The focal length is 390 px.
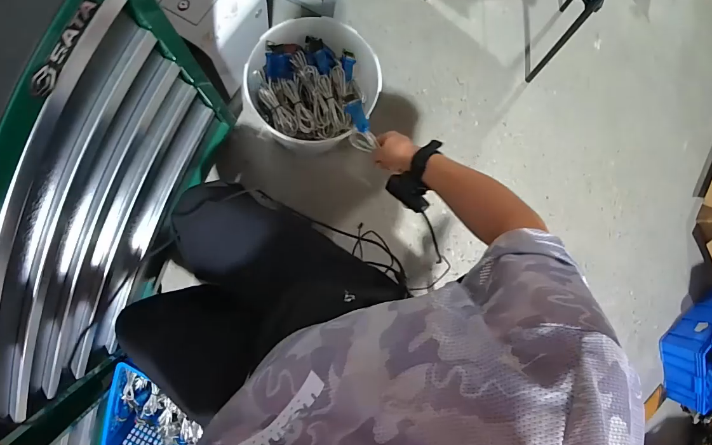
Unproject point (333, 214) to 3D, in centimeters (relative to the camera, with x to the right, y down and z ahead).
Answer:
(-6.8, -2.4, 115.3)

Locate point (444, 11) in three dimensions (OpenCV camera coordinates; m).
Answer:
(0.294, -0.708, 1.157)

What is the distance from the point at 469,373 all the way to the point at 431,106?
106.7cm

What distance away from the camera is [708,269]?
1.311 metres

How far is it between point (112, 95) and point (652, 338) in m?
2.110

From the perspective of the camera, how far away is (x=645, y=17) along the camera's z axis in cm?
131.0

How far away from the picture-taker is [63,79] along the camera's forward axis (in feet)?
0.873

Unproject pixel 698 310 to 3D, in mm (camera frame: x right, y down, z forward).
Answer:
(1605, 468, 1282)

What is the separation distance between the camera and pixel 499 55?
1185 mm

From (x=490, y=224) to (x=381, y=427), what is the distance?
30.1cm

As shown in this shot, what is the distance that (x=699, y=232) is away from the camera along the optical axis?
1.303 m

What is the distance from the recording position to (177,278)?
109.1cm

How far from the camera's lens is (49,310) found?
1.504 feet

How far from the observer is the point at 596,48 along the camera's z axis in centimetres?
125.6

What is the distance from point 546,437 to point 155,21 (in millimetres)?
538

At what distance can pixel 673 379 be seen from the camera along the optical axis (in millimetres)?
1306

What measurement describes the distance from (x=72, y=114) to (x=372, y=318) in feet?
1.219
